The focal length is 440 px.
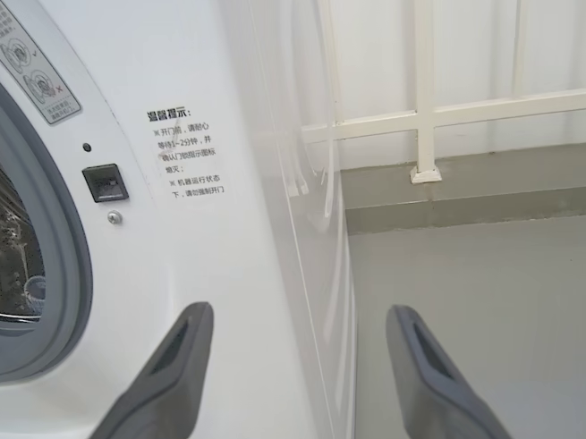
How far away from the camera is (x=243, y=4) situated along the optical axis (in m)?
0.21

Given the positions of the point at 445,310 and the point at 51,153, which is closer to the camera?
the point at 51,153

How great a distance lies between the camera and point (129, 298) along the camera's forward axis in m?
0.29

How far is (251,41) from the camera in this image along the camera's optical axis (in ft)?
0.70

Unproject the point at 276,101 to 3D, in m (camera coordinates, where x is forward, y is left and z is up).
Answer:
(0.252, 0.010, 0.066)

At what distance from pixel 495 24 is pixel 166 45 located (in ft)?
2.96

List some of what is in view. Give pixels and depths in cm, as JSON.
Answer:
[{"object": "printed notice", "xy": [187, 154], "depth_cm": 21.4}, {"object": "washing machine", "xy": [250, 58], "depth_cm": 21.2}, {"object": "slanted warning label", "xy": [9, 48], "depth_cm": 21.8}]

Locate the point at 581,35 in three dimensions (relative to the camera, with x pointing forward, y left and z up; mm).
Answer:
(880, -570, 365)

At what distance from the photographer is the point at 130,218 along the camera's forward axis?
257mm

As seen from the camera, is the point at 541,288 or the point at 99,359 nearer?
the point at 99,359

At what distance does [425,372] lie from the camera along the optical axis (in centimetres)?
8.0

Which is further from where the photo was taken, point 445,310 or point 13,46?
point 445,310

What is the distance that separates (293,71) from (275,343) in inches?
7.59

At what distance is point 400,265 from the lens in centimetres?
91.3

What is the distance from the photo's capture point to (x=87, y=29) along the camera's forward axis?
0.19m

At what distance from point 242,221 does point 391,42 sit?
2.699 ft

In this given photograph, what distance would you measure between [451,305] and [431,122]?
1.342ft

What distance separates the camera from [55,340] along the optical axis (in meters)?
0.32
